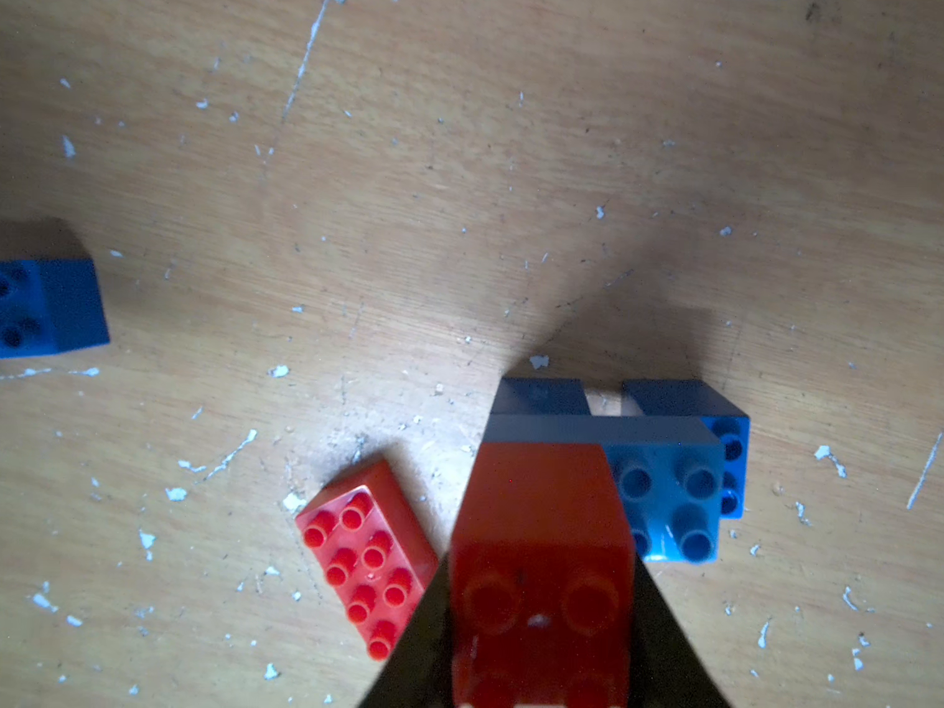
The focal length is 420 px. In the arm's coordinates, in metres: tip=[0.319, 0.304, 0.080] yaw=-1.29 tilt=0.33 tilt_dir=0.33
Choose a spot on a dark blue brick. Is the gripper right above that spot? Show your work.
Dark blue brick: at (30, 307)
Spot straight below the gripper: (528, 570)
Offset right in the image ≈ -0.173 m
Offset up in the image ≈ 0.050 m
Image right, in the arm's axes = (cos(yaw), sin(yaw)) = (cos(-1.29), sin(-1.29)) = (0.277, -0.961)
Image up, in the arm's axes = (-sin(yaw), cos(yaw)) = (0.961, 0.277)
Move = offset right × image right + offset up × image up = -0.173 × (0.277, -0.961) + 0.050 × (0.961, 0.277) = (0.000, 0.180) m
New position = tip + move = (0.319, 0.304) + (0.000, 0.180) = (0.319, 0.484) m
Distance to move = √(0.000² + 0.180²) = 0.180 m
Lined up (within 0.02 m)? 0.180 ≥ 0.02, so no
